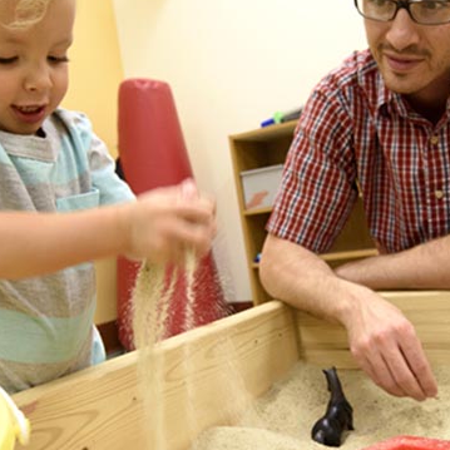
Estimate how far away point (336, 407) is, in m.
0.775
